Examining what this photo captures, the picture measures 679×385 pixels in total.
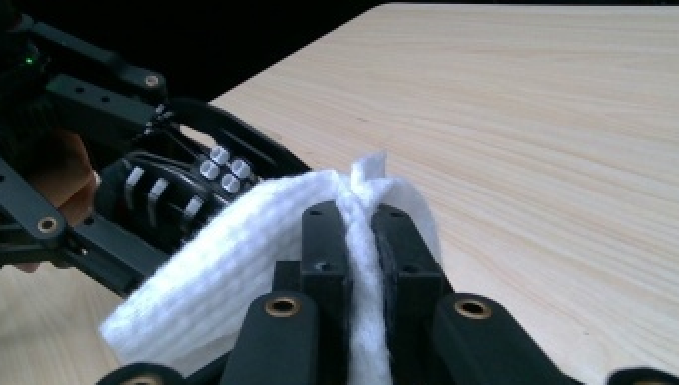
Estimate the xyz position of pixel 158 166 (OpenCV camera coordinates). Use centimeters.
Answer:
(-6.0, -0.9, 14.1)

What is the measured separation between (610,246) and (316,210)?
0.617ft

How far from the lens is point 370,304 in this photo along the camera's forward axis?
83 mm

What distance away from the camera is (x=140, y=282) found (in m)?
0.108

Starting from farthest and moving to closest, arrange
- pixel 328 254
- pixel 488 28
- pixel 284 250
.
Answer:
1. pixel 488 28
2. pixel 284 250
3. pixel 328 254

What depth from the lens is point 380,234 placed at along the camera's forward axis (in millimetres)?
93

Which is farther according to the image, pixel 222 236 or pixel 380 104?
pixel 380 104

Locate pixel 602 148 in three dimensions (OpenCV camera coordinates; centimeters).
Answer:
(16.2, -2.7, 28.1)

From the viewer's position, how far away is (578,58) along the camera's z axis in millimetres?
377

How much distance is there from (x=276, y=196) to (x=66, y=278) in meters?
0.294

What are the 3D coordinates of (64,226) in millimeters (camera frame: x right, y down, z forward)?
(-79, 10, 119)

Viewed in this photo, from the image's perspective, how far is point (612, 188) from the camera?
0.253 m

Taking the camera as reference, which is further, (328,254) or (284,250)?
(284,250)

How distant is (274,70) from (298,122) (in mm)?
159

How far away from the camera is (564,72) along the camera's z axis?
14.30 inches

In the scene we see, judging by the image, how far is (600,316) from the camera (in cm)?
19.6

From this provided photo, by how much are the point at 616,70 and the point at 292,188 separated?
1.119 feet

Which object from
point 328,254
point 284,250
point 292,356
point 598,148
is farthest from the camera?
point 598,148

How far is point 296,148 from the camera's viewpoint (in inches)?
14.92

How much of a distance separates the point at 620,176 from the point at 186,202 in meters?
0.243

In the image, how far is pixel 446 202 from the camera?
0.277 metres

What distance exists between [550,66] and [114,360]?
1.283 ft
